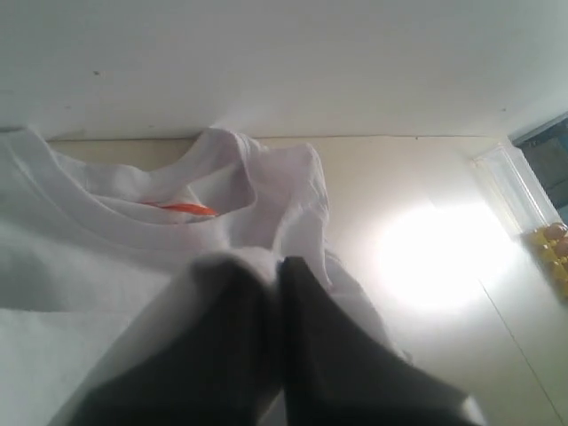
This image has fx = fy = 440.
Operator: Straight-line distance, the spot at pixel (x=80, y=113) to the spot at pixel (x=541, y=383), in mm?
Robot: Approximately 755 millimetres.
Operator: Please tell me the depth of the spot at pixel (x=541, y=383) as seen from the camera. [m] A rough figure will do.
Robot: Approximately 0.68 metres.
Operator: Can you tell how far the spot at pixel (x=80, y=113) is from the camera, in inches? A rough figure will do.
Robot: Approximately 11 inches.
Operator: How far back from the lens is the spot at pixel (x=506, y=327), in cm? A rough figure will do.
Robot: Approximately 70 centimetres.
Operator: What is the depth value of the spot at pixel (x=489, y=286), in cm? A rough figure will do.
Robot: Approximately 74 centimetres.
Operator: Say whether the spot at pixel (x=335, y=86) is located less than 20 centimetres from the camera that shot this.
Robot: No.
